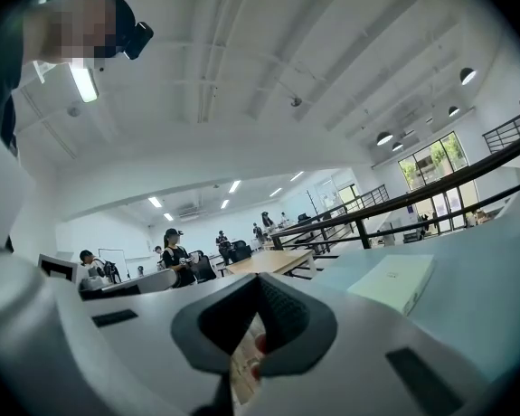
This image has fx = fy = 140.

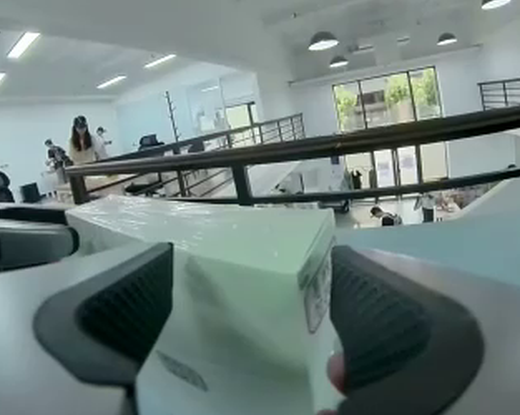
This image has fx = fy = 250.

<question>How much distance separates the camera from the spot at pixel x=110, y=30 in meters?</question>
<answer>1.73</answer>
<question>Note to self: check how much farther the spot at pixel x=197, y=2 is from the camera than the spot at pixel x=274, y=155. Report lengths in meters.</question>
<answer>1.79</answer>
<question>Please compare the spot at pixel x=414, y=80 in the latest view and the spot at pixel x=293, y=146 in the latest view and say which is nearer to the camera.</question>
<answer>spot at pixel x=293, y=146 in the latest view</answer>
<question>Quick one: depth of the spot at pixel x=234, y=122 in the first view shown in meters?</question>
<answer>2.64</answer>
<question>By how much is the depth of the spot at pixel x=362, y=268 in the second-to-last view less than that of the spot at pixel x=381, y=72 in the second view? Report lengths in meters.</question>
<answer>5.28</answer>
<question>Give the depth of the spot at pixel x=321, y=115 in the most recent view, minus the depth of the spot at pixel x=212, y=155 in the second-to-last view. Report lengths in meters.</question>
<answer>4.72</answer>
